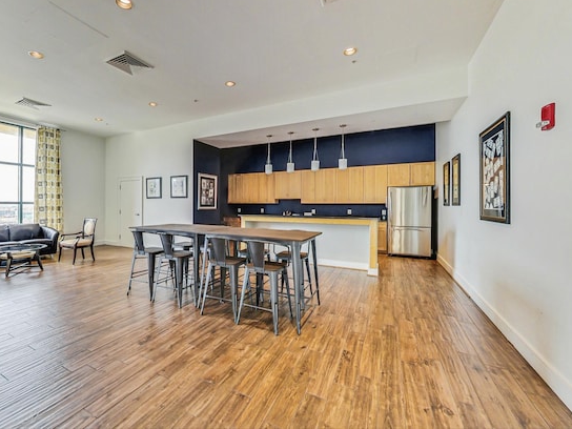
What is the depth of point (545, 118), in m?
1.809
